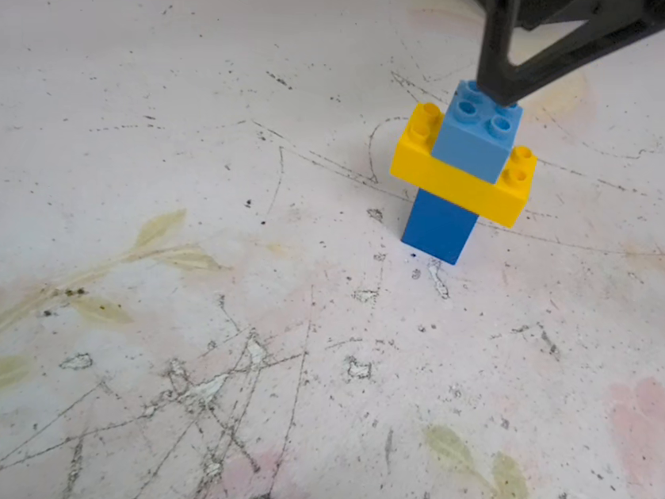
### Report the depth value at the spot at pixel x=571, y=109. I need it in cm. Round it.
38

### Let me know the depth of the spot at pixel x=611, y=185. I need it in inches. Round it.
13

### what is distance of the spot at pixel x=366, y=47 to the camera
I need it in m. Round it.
0.38

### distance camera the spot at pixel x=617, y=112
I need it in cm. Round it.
39

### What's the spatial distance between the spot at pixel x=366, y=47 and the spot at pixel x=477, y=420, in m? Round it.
0.26

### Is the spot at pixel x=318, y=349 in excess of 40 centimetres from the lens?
No.

